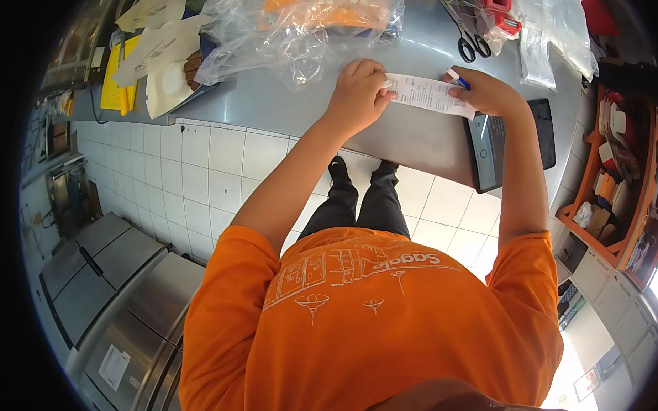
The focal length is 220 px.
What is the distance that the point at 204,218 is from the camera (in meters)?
1.608

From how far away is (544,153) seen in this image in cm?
28.4

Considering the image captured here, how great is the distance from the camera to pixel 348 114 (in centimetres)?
29.7

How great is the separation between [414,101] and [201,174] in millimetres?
1612

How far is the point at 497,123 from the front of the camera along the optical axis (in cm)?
30.4

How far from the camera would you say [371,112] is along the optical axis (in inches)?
12.11

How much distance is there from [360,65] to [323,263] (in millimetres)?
289

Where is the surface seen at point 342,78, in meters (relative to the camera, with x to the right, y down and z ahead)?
(0.017, -0.202, 0.304)

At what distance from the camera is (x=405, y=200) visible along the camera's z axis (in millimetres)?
1305

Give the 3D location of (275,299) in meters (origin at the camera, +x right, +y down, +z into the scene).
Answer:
(-0.052, 0.089, 0.192)

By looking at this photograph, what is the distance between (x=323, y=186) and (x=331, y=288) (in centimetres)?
104.1

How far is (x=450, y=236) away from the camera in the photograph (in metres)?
1.317

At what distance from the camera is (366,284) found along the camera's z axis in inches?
8.26

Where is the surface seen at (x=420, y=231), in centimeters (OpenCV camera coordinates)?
(59.5, 17.0, 133.8)

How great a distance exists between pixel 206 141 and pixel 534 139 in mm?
1677

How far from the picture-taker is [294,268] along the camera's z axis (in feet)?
0.740

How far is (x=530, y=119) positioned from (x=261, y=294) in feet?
1.350
